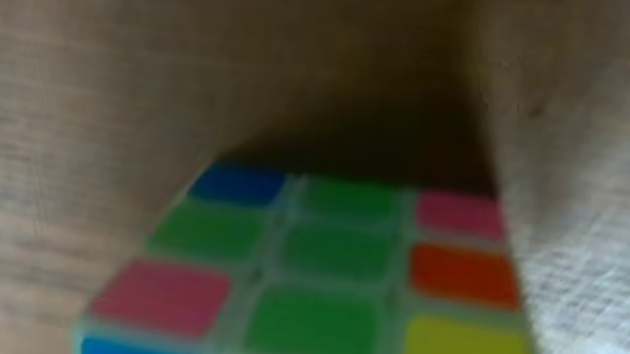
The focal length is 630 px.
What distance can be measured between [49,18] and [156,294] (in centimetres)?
6.7

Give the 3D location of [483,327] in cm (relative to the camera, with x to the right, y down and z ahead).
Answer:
(2.1, 1.9, 7.9)

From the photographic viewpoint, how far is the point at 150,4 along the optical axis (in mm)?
113

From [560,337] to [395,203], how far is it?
46 mm

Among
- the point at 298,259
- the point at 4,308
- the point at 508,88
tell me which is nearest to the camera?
the point at 298,259

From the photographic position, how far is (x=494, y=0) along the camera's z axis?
104mm

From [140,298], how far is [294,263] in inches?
0.88

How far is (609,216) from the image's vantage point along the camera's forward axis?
11.4 cm

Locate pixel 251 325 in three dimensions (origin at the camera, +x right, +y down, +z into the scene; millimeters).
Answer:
(-8, 18, 74)

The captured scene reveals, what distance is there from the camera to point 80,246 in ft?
0.446

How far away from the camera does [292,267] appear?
87mm

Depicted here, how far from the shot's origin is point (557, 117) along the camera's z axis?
0.359ft

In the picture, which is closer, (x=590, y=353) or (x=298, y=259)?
(x=298, y=259)

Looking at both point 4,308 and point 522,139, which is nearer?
point 522,139

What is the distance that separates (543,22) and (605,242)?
0.041 meters

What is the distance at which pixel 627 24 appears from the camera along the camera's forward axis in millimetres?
102

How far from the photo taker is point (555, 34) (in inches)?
4.11

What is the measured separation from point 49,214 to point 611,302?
0.378ft

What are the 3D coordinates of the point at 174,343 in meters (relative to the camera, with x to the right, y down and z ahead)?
(-0.016, 0.019, 0.070)

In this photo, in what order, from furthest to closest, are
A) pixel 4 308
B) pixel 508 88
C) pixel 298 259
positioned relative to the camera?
pixel 4 308 → pixel 508 88 → pixel 298 259

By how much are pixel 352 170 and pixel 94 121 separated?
5.2cm

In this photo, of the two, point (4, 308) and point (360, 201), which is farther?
point (4, 308)

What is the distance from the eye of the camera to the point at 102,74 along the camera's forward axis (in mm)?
120
